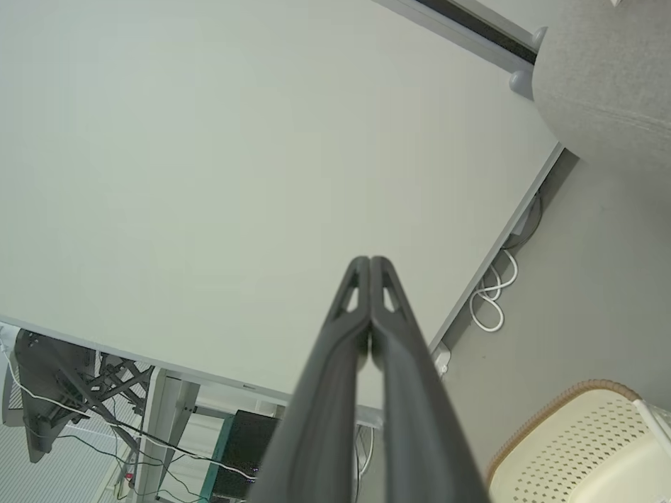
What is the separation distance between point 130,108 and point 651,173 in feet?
2.59

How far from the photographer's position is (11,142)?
2.340 feet

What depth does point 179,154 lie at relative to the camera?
71.4cm

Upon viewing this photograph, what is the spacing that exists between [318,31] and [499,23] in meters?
0.32

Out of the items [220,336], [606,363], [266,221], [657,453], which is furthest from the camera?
[220,336]

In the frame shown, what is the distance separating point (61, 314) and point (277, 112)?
2.434 feet

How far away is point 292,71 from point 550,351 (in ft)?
2.34

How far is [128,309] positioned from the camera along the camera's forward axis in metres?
0.90

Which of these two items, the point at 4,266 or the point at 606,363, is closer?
the point at 606,363

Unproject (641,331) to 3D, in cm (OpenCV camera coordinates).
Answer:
(46.1, 12.1, 46.7)

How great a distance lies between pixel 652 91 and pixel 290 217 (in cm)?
64.6

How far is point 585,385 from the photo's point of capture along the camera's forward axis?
1.216 ft

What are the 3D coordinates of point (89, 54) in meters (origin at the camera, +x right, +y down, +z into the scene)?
(-0.431, -0.347, 0.636)

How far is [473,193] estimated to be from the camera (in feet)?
2.38

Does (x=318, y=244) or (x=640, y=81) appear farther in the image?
(x=318, y=244)

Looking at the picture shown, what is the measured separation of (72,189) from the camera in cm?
75.6

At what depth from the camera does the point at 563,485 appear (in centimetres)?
46.6

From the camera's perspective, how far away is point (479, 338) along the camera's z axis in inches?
33.56

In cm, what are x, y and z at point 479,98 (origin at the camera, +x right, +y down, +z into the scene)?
(27.6, -29.7, 63.9)

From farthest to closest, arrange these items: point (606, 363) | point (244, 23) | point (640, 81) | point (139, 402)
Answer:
point (139, 402), point (244, 23), point (606, 363), point (640, 81)

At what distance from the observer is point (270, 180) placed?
28.78 inches

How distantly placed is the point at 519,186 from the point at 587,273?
22.9cm

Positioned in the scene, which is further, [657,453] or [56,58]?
[56,58]
